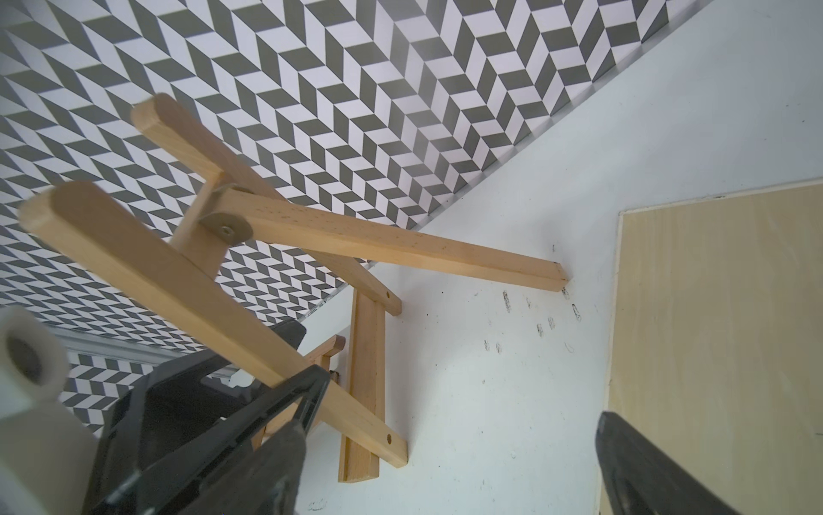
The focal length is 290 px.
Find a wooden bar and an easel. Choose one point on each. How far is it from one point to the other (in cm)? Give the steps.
Wooden bar: at (287, 224), depth ≈ 15.1 cm
Easel: at (167, 274), depth ≈ 12.1 cm
Offset in the image plane ≈ 4.3 cm
Depth offset = 15.1 - 12.1 = 3.0 cm
Distance = sqrt(offset in the image plane^2 + depth offset^2) = sqrt(4.3^2 + 3.0^2) = 5.2 cm
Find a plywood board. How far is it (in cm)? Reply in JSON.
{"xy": [716, 383], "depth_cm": 15.2}
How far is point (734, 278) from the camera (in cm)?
16.5
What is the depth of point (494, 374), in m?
0.24
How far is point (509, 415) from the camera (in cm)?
22.3
